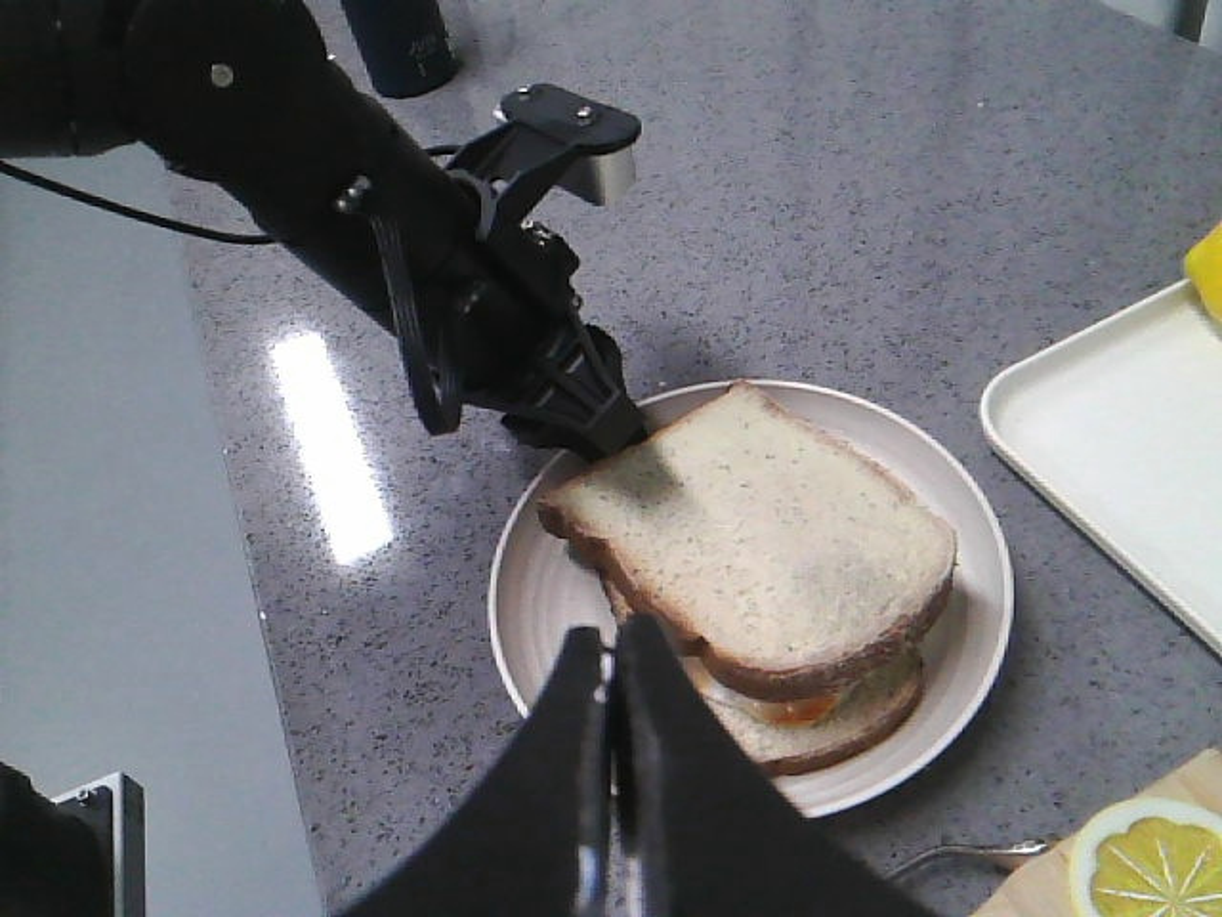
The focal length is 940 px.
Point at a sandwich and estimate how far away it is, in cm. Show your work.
Position in the image: (795, 568)
Edges: (653, 435), (913, 707)
Size in pixels = √((913 − 653)² + (707 − 435)²) = 376 px
True size ≈ 14.3 cm
Distance = focal length × true size / size in pixels = 940 × 14.3 / 376 = 35.8 cm
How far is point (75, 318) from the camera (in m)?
2.109
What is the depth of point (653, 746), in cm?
8.3
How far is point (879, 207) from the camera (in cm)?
54.5
